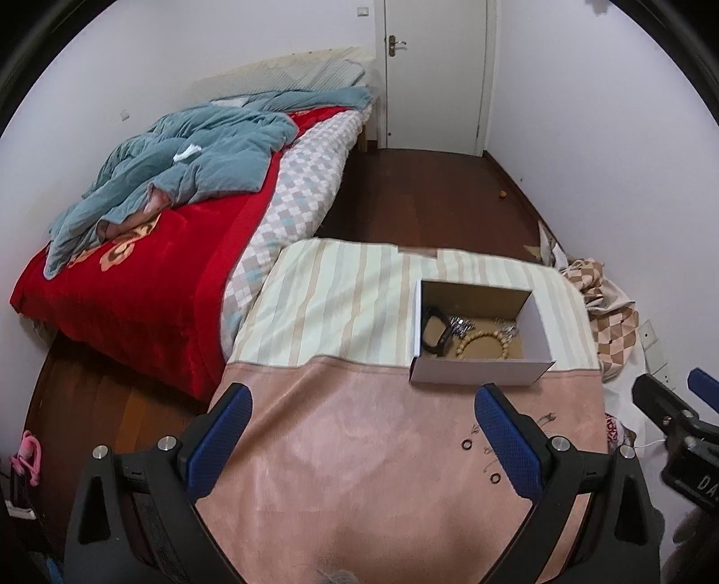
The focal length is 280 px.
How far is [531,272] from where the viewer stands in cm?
45.8

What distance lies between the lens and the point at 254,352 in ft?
1.209

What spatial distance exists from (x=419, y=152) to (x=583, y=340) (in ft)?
7.066

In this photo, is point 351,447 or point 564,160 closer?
point 351,447

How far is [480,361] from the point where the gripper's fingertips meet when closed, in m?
0.203

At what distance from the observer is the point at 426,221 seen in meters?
1.362

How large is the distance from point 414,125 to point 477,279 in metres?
2.083

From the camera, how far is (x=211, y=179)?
576mm

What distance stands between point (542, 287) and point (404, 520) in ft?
1.459

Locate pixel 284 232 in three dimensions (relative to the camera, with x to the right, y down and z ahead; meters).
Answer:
(-0.162, -0.150, 0.543)

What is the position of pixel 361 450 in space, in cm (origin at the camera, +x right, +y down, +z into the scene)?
(-0.1, 16.9, 28.8)

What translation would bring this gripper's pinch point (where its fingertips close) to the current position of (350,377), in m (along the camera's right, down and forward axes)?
(-0.015, 0.059, 0.217)

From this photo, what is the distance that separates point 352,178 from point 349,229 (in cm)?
61.5

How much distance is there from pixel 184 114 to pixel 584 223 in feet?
6.084

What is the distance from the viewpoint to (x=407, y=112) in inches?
72.41

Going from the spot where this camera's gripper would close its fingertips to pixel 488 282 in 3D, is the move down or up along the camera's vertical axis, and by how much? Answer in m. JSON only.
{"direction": "up", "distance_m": 0.075}

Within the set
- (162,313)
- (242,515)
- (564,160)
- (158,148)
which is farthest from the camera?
(564,160)

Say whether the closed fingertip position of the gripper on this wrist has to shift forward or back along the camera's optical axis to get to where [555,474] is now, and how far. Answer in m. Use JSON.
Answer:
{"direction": "back", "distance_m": 0.080}

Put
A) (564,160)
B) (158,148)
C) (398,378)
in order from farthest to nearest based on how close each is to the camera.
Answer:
(564,160) > (158,148) > (398,378)

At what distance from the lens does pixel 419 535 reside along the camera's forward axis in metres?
0.218

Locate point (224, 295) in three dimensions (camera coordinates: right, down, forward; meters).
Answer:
(-0.220, -0.015, 0.401)

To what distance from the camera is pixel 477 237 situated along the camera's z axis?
1.274m

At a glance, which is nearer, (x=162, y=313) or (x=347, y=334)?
(x=347, y=334)

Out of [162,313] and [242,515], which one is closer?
[242,515]

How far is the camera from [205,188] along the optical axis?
58.3 cm

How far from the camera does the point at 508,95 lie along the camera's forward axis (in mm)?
1339

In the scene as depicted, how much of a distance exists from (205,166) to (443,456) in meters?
0.807
